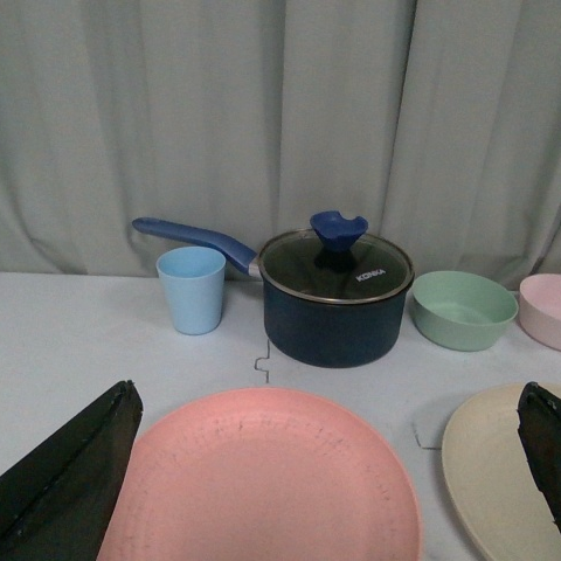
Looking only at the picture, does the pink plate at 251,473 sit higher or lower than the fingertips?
Lower

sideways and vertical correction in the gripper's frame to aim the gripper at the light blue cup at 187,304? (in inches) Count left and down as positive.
[4.2, 8.2]

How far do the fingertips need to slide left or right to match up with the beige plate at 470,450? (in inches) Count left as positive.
-6.2

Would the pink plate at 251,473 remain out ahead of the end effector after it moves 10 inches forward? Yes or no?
No

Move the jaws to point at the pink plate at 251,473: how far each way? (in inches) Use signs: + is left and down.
[1.1, 10.0]

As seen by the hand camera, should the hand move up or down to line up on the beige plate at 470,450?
down

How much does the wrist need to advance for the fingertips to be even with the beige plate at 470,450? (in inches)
7.7

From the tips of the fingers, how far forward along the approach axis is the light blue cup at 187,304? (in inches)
14.4

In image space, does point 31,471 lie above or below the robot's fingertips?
Below

